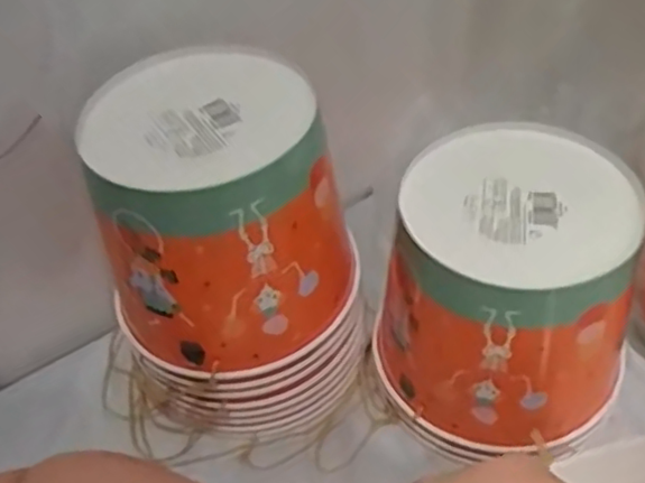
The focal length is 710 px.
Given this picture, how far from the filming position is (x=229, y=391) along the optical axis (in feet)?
1.42

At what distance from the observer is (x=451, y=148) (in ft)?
1.39

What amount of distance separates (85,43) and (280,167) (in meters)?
0.15

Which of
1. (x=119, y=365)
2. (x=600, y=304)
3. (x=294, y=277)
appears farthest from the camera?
(x=119, y=365)

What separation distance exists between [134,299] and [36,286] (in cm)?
15.8

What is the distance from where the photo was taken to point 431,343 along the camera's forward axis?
39.5 cm

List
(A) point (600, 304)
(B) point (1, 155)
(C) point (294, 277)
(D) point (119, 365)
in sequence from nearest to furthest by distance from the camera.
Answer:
(A) point (600, 304), (C) point (294, 277), (B) point (1, 155), (D) point (119, 365)

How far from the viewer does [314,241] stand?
39.5 cm

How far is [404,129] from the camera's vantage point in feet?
1.96

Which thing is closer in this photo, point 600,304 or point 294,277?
point 600,304

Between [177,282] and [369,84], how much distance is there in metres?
0.26

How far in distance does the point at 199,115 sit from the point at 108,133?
50 millimetres

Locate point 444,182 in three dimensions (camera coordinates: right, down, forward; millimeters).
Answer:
(70, -34, 405)

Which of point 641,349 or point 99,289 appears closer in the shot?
point 641,349

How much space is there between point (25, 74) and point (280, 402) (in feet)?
0.84

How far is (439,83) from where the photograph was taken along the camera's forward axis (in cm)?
58.9

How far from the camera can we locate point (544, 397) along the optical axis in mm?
395

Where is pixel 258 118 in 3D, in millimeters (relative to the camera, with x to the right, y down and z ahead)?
(-35, -68, 390)

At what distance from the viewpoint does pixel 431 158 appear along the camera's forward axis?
0.42 meters

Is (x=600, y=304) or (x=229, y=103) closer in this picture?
(x=600, y=304)

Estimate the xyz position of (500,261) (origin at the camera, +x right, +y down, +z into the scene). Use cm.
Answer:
(9.2, 1.0, 36.4)

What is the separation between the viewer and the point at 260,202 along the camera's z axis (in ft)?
1.15

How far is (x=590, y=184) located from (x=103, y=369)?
14.28 inches
